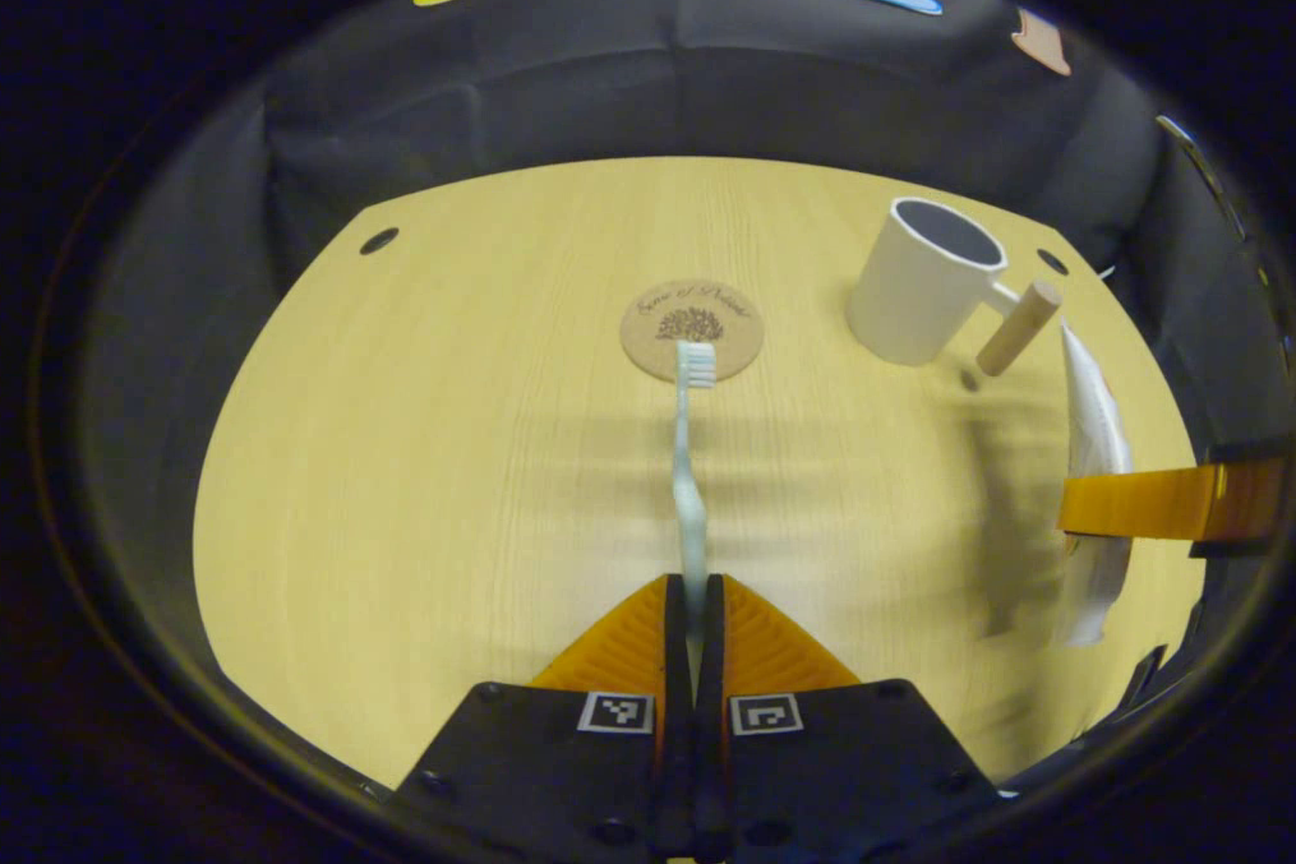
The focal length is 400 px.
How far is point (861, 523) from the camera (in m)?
0.187
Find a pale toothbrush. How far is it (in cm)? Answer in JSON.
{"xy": [691, 527], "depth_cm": 13.3}
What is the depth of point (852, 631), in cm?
15.7
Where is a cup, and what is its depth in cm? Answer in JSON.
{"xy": [919, 282], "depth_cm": 18.9}
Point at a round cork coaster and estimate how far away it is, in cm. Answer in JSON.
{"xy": [692, 328], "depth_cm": 24.6}
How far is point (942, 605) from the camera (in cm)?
16.1
